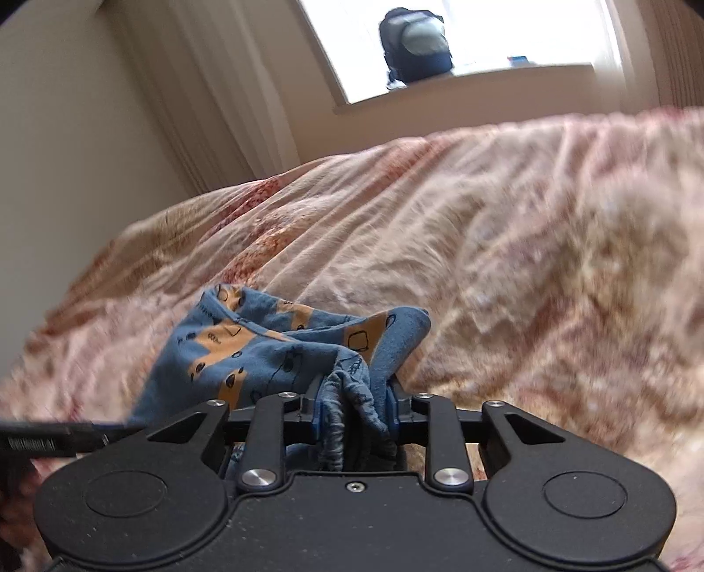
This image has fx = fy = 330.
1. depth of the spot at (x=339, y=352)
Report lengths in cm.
14.8 cm
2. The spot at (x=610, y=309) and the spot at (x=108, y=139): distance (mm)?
2609 mm
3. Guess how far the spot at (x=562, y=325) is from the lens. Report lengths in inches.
6.1 in
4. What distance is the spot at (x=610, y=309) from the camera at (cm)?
14.3 cm
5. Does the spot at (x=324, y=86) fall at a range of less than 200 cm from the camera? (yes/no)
yes
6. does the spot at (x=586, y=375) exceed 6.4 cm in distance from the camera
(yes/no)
yes
